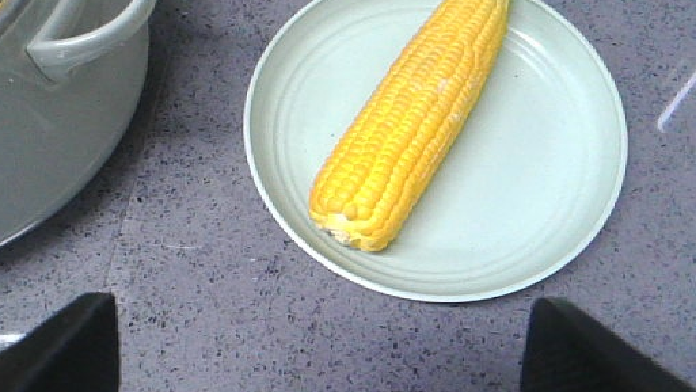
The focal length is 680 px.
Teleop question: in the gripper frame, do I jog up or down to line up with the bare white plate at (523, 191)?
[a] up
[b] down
b
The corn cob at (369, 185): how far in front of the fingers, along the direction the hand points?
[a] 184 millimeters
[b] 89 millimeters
a
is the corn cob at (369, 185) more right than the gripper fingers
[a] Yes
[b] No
a
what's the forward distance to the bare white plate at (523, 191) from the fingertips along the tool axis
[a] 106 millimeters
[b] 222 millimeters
b
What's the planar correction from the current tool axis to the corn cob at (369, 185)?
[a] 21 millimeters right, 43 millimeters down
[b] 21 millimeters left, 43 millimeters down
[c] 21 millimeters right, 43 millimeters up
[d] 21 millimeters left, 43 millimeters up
a
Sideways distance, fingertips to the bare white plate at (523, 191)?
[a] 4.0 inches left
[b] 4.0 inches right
b
